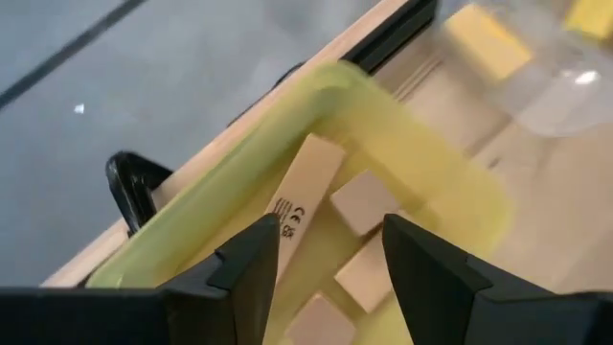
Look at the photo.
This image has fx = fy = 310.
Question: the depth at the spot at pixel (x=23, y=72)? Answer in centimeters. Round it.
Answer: 137 cm

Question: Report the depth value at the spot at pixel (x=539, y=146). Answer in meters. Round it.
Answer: 0.21 m

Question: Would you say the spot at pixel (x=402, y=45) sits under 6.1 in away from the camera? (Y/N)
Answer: N

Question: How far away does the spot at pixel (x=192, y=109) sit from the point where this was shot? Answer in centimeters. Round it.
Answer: 124 cm

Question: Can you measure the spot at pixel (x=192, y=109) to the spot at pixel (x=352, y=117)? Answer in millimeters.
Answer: 1165 mm

